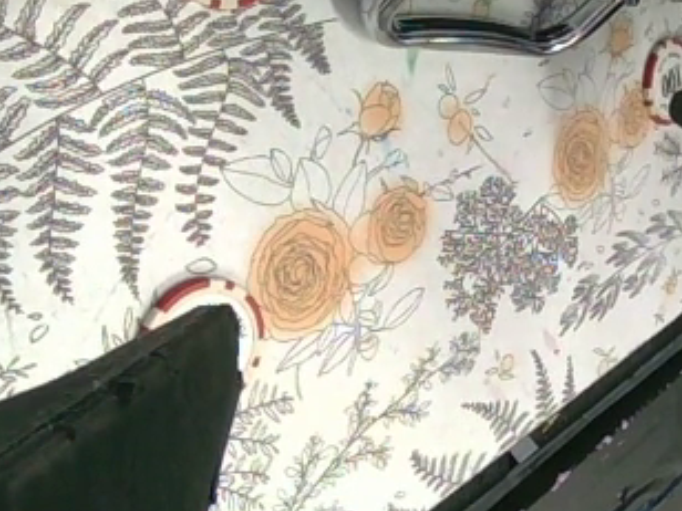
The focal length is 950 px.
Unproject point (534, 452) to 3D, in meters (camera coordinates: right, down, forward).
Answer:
(0.084, 0.085, 0.409)

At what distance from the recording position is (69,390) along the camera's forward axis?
0.370 feet

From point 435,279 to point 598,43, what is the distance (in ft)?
0.415

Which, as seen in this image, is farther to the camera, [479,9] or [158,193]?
[479,9]

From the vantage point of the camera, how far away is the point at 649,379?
46.5cm

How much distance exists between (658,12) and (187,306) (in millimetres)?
254

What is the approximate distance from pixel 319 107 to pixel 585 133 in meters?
0.142

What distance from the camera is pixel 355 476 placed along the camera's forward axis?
0.334 m

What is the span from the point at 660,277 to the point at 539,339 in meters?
0.098

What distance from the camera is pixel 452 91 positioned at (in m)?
0.329

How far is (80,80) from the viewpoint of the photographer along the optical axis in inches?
9.61

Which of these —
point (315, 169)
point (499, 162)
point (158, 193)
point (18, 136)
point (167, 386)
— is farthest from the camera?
point (499, 162)

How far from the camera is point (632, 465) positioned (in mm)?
463

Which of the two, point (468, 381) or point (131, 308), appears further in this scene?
point (468, 381)

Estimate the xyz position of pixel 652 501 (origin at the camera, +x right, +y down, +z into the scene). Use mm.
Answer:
(162, 129, 484)

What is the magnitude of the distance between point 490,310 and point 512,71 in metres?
0.092

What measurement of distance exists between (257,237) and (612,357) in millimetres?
216

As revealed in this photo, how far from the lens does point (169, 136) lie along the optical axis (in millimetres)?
262

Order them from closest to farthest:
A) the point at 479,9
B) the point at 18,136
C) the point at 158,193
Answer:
the point at 18,136
the point at 158,193
the point at 479,9

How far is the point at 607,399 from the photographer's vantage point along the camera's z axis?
17.45 inches

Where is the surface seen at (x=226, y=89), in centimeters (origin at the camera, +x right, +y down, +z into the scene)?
(-3.0, -4.6, 27.1)

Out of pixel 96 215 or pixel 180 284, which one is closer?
pixel 96 215

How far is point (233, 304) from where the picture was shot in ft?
0.944
